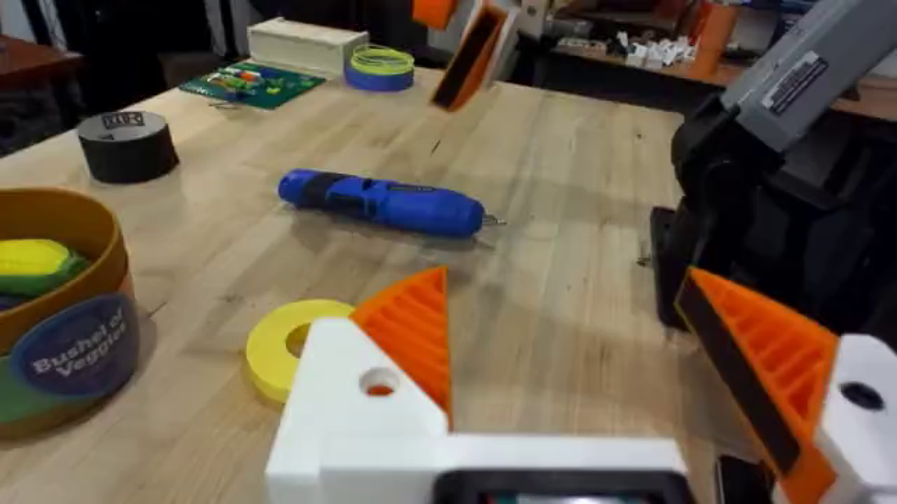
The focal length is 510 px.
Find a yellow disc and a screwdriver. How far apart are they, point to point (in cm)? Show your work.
Yellow disc: pixel (272, 363), depth ≈ 34.1 cm
Screwdriver: pixel (422, 209), depth ≈ 48.4 cm
Offset in the image plane ≈ 14.9 cm
Depth offset = 48.4 - 34.1 = 14.3 cm
Distance = √(offset in the image plane² + depth offset²) = √(14.9² + 14.3²) = 20.7 cm
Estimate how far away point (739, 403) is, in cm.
18.6
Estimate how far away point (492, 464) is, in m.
0.098
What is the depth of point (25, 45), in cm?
121.3
